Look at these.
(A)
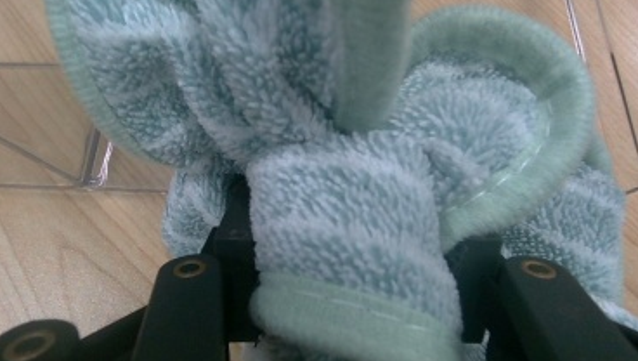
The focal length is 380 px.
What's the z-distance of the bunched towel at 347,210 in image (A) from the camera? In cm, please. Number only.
6.4
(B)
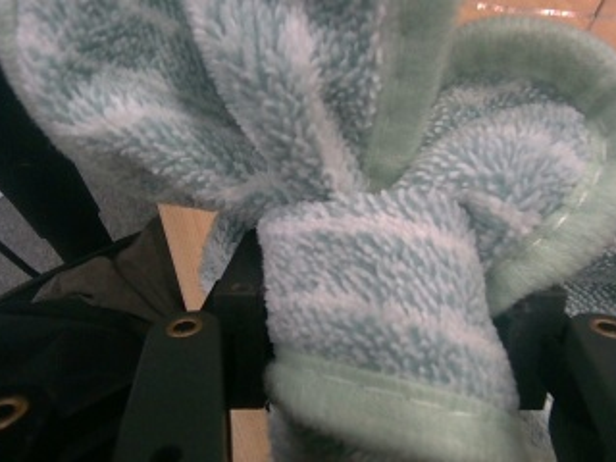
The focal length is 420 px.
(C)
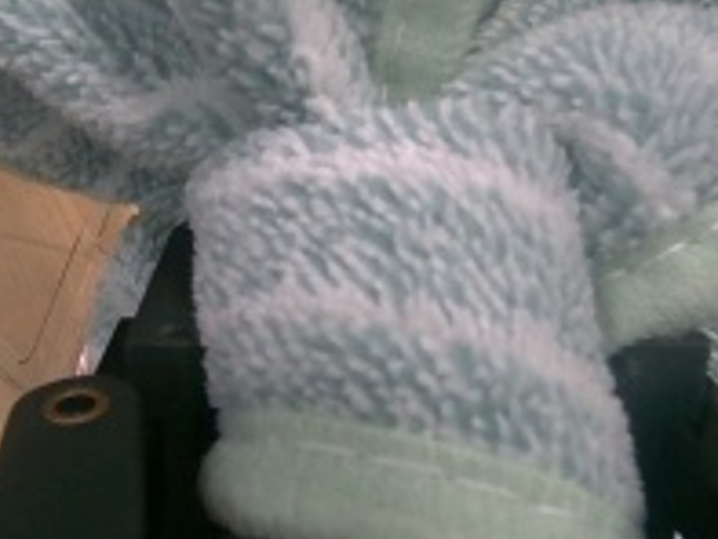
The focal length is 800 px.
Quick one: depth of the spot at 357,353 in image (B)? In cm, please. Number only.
6.1
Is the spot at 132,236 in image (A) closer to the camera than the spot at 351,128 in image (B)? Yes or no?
No
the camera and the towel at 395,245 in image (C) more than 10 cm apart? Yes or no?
No
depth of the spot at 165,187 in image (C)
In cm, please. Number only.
8.6
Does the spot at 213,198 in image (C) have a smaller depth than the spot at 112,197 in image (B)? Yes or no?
Yes
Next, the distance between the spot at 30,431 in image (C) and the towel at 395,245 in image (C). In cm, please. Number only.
3.4
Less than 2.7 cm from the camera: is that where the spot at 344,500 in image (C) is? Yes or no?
No
